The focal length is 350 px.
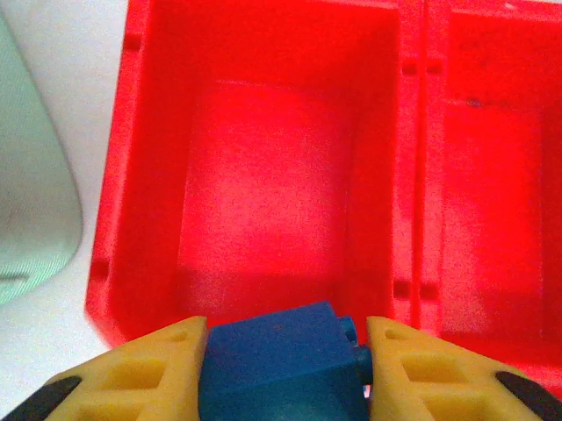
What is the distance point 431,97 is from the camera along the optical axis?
0.136 meters

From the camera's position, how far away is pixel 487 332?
0.659ft

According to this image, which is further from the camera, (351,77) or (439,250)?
(351,77)

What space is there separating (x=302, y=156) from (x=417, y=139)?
0.085 metres

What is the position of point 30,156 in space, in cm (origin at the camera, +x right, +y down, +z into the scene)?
(-13.0, -2.8, 17.7)

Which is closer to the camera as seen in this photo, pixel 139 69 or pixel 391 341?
pixel 391 341

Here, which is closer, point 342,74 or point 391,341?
point 391,341

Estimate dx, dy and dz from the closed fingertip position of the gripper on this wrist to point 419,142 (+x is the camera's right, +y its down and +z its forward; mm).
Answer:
(52, -61, 41)

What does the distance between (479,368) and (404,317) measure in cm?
6.4

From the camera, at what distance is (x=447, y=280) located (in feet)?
0.669

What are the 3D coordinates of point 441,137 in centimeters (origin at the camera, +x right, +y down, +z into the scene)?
(6.3, -2.9, 13.4)

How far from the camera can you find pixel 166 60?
0.156 metres

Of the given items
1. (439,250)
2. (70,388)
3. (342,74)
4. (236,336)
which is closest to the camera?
(70,388)

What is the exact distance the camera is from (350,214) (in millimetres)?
197

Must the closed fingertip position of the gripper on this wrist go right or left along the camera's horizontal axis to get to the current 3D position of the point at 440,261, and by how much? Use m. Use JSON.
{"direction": "right", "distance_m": 0.058}

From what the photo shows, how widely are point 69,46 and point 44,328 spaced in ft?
0.571

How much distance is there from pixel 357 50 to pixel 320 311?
5.30 inches

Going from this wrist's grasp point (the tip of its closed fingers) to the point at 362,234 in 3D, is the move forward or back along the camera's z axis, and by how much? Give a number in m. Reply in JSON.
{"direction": "forward", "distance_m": 0.078}

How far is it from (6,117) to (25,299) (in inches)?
4.07

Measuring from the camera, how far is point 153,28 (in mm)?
140

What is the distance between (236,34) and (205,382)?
152 mm

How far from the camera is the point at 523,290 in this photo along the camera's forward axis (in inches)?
8.02

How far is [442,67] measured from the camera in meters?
0.137

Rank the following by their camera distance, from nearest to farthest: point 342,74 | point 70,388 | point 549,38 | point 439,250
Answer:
point 70,388 < point 439,250 < point 549,38 < point 342,74

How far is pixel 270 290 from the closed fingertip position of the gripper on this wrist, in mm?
108

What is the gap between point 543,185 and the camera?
0.684 feet

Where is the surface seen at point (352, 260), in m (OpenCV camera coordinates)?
(0.038, 0.027, 0.185)
